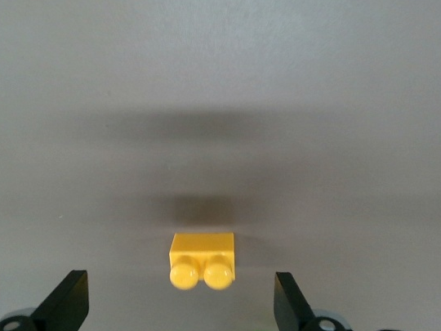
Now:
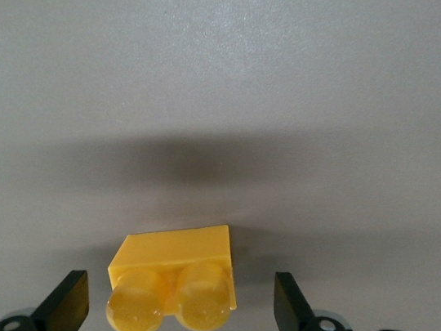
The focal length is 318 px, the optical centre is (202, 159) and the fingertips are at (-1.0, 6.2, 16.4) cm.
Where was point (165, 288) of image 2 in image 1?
[198, 266]
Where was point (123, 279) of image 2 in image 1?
[177, 259]
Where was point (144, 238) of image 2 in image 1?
[185, 236]
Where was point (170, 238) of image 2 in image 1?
[199, 238]
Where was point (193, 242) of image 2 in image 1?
[212, 242]
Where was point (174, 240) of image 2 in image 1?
[202, 240]
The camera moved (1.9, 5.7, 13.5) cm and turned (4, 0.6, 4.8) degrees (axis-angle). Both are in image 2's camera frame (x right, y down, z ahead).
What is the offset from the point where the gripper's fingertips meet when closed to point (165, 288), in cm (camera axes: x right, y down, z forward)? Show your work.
In image 1: (198, 266)
Lens distortion: small
With the camera's turn undone = (198, 266) rotated by (-4, -0.6, -4.8) degrees = (205, 291)
Disparity in x = 205 - 165 = 40 px
Pixels from centre = 205 - 202 = 3 px
Depth = (focal length * move right - pixels from centre * move ahead) / disparity = (318 * 1.9 - 3 * 13.5) / 40 = (604.2 - 40.5) / 40 = 563.7 / 40 = 14.1 cm
Right of the camera = (x - centre x) * depth / focal length = (165 - 202) * 14.1 / 318 = -1.6 cm
Down from the camera = (y - centre y) * depth / focal length = (288 - 159) * 14.1 / 318 = 5.7 cm
From the fingertips = (right, down, depth) - fingertips = (-1.6, 5.7, 14.1) - (-1.0, 6.2, 16.4) = (-0.6, -0.5, -2.3) cm
Between the fingers? yes
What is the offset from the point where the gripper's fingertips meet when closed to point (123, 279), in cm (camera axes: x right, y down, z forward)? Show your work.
In image 1: (177, 259)
Lens distortion: small
With the camera's turn undone = (177, 259) rotated by (-4, -0.6, -4.8) degrees = (183, 286)
Disparity in x = 183 - 123 = 60 px
Pixels from centre = 183 - 202 = -19 px
Depth = (focal length * move right - pixels from centre * move ahead) / disparity = (318 * 1.9 - (-19) * 13.5) / 60 = (604.2 - (-256.5)) / 60 = 860.7 / 60 = 14.3 cm
Right of the camera = (x - centre x) * depth / focal length = (123 - 202) * 14.3 / 318 = -3.6 cm
Down from the camera = (y - centre y) * depth / focal length = (279 - 159) * 14.3 / 318 = 5.4 cm
From the fingertips = (right, down, depth) - fingertips = (-3.6, 5.4, 14.3) - (-1.0, 6.2, 16.4) = (-2.6, -0.8, -2.1) cm
Between the fingers? maybe
